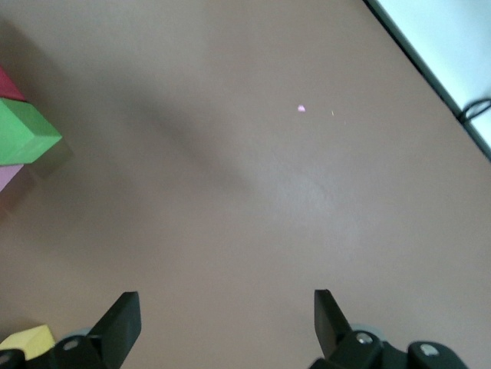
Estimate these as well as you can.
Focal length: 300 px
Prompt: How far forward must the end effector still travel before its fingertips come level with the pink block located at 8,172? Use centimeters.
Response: 25.6cm

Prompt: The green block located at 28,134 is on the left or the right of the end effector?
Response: left

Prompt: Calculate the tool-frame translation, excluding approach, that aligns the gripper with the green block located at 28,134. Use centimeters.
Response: 25.5cm left; 9.8cm up

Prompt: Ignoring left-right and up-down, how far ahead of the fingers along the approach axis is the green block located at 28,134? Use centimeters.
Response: 21.0cm

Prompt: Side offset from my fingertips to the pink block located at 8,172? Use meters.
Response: 0.320m left

